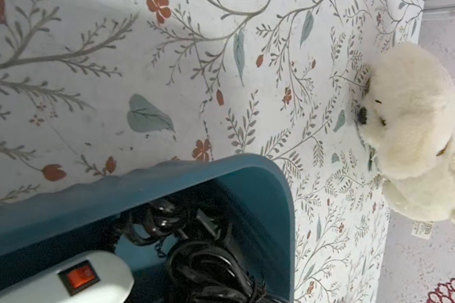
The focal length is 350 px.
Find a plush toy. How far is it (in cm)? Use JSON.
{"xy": [408, 113], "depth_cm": 37.0}
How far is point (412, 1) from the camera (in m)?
0.456
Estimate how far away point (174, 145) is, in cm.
20.2
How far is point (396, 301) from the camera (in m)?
0.723
